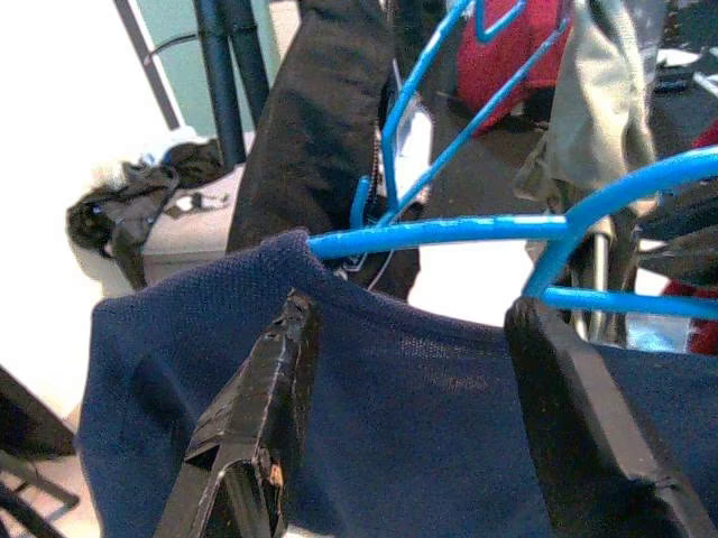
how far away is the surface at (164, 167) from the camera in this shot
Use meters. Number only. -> 0.983
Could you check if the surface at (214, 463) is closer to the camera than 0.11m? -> Yes
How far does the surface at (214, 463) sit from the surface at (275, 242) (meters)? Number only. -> 0.066
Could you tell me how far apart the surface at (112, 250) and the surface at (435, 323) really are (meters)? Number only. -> 0.928
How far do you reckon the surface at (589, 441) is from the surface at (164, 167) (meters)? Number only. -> 1.054
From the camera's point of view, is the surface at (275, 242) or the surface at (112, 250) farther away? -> surface at (112, 250)
